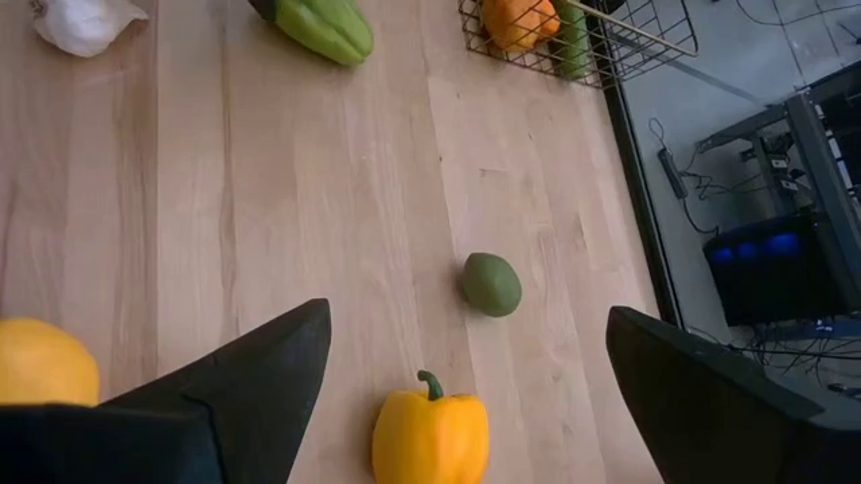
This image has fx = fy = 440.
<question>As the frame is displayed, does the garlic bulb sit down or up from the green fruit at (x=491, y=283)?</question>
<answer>Up</answer>
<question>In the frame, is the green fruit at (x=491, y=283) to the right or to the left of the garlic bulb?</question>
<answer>Right</answer>
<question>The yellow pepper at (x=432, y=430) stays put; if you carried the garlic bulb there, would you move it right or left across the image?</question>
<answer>Right</answer>
